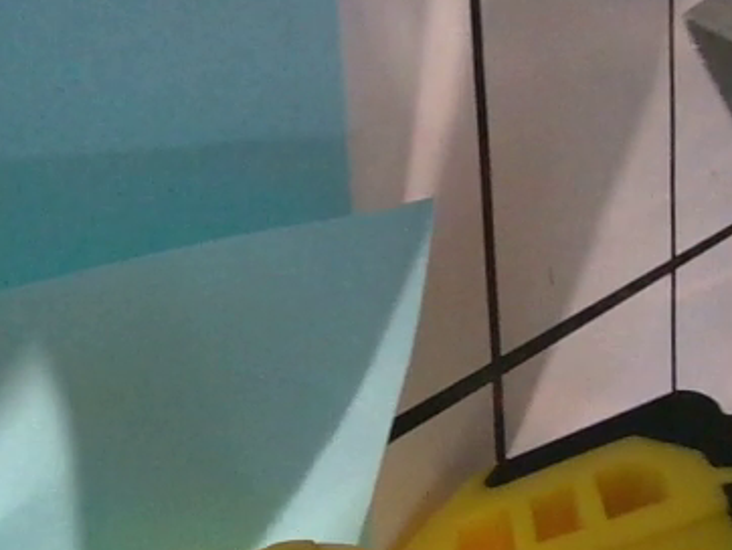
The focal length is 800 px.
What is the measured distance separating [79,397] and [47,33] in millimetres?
39

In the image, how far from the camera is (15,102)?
0.080 metres

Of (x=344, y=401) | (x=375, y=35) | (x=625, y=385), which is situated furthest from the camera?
(x=625, y=385)

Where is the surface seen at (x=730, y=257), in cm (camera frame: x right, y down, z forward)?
(12.2, -0.6, 28.1)

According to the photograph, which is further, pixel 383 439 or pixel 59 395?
pixel 383 439

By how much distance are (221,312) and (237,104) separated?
3.1 cm

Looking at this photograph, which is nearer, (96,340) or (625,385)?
(96,340)

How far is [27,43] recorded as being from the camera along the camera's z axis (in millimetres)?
81

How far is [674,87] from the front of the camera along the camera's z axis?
0.749ft

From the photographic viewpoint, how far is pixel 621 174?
0.204 metres

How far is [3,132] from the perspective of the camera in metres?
0.079

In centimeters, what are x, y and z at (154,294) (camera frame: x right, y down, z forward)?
(-2.2, 0.2, 8.3)

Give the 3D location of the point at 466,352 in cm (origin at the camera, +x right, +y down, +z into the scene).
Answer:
(1.8, 1.5, 15.2)

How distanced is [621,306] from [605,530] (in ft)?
0.333

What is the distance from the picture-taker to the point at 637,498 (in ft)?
0.414

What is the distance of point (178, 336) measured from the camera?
0.085 m

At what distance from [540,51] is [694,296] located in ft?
0.392

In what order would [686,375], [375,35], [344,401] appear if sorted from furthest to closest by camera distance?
[686,375] → [375,35] → [344,401]

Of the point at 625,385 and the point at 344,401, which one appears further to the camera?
the point at 625,385

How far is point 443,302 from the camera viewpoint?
14.5 cm

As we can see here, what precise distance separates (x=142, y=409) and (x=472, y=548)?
7.2 cm

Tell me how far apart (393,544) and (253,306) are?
67mm

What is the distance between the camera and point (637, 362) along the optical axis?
22.1 cm
